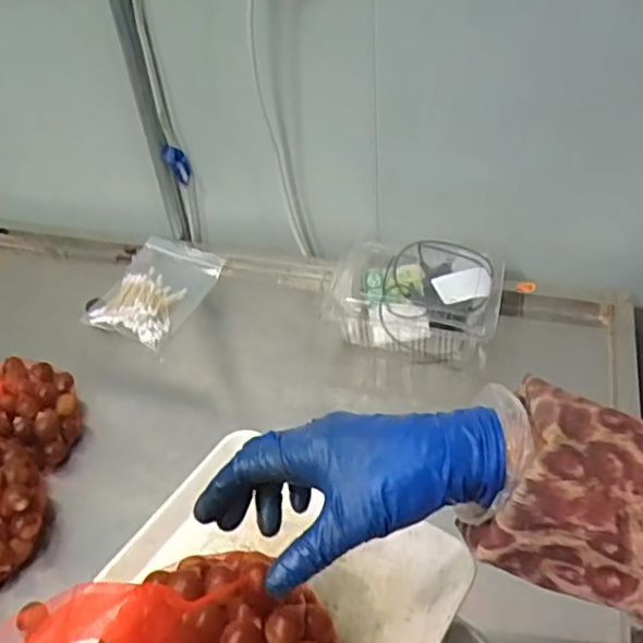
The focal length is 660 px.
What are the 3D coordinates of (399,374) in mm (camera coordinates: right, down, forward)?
(82, 56, 696)

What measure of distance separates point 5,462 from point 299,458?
1.131 feet

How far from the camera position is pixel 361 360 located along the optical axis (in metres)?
0.700

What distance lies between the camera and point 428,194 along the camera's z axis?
26.70 inches

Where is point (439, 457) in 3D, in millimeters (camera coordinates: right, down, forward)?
(57, 66, 319)

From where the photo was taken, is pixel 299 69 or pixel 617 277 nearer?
pixel 299 69

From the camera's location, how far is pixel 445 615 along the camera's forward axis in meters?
0.402

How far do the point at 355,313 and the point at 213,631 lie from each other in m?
0.353

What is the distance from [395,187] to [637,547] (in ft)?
1.520

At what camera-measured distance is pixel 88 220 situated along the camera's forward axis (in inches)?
32.76

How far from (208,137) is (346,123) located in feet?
0.530

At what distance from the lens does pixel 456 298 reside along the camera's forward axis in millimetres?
640

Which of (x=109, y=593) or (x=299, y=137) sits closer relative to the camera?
(x=109, y=593)

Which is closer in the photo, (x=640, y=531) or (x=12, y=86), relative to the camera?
(x=640, y=531)

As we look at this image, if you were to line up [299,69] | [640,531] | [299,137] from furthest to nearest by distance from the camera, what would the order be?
[299,137] → [299,69] → [640,531]

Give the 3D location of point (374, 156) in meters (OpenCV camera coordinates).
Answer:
(0.053, -0.164, 0.657)

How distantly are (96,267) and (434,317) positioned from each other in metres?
0.453

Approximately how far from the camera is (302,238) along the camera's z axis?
30.41 inches

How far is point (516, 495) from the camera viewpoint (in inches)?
12.10

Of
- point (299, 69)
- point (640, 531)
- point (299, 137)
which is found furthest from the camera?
point (299, 137)

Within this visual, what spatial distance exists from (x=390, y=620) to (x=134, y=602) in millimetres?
174

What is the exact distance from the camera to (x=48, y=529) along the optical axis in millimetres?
562

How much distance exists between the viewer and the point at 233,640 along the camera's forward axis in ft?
1.144
